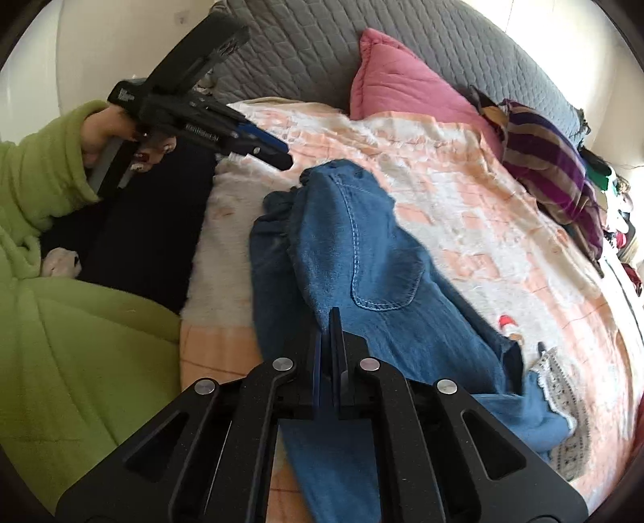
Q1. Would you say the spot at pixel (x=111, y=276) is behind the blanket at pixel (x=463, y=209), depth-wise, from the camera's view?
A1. nope

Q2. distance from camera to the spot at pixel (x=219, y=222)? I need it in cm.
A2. 24 cm

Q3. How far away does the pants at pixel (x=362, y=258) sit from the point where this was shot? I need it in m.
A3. 0.17 m

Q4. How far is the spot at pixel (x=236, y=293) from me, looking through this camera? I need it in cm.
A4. 19 cm

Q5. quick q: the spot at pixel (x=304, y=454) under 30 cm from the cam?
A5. yep

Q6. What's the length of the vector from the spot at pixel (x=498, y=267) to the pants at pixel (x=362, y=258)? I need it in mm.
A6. 268 mm

